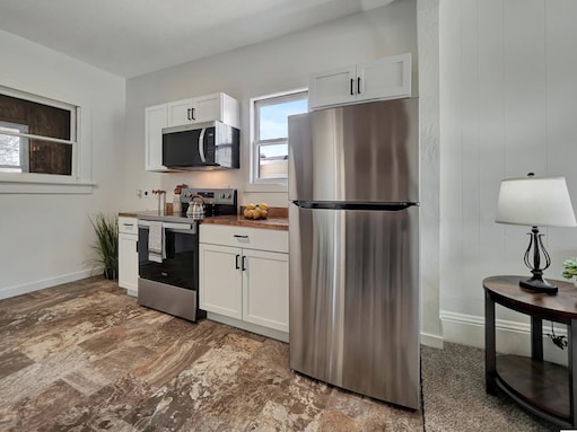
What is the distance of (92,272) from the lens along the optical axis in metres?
3.70

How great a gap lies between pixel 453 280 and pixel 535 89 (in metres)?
1.43

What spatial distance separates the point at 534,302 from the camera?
1.31 m

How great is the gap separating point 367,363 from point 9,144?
4027mm

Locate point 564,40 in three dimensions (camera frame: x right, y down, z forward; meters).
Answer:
(1.78, -1.14, 1.84)

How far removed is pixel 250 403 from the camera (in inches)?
60.5

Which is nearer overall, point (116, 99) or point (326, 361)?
point (326, 361)

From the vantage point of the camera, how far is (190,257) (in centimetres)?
248

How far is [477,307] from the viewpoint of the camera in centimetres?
210

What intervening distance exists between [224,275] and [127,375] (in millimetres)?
906

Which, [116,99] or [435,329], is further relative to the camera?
[116,99]

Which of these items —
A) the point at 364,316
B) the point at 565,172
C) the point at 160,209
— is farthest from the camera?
the point at 160,209

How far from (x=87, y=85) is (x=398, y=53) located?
372cm

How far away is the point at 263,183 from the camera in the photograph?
295cm

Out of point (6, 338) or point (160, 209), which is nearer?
point (6, 338)

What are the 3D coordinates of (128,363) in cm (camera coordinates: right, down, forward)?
(-108, 99, 187)

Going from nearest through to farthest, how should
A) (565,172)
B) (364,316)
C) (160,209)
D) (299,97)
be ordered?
(364,316)
(565,172)
(299,97)
(160,209)

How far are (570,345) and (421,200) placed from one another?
111cm

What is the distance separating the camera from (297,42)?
276 centimetres

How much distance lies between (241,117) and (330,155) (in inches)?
71.9

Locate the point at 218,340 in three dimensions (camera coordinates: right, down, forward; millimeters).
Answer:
(-556, 979, 2206)

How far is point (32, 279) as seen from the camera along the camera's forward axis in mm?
3129

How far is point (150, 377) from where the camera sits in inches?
68.3
